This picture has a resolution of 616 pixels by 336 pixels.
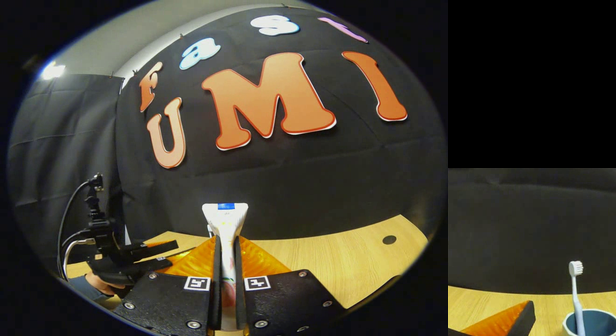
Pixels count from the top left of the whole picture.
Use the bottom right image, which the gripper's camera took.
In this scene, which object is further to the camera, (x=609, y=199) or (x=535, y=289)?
(x=535, y=289)

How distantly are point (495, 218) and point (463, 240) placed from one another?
118 mm

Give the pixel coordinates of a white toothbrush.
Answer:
[576, 296]

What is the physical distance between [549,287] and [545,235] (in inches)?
6.62

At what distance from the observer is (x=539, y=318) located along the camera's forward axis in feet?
1.224

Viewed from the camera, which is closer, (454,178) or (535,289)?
(454,178)

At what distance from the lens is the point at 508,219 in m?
0.389

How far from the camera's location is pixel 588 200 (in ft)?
1.153

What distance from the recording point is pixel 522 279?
1.489 ft

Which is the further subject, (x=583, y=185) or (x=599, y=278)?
(x=599, y=278)

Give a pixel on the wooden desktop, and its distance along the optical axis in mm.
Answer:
[449, 314], 360 mm

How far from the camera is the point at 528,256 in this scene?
423 millimetres

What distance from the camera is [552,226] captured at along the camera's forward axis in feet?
1.268

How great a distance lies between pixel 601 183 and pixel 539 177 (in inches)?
5.74

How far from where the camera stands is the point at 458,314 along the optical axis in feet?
1.202

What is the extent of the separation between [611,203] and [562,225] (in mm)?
135

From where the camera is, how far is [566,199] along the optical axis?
35.7 cm

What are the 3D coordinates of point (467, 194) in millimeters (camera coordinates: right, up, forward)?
(-170, 151, 377)

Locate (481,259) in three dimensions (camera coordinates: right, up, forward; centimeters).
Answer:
(-13.9, -2.6, 44.1)
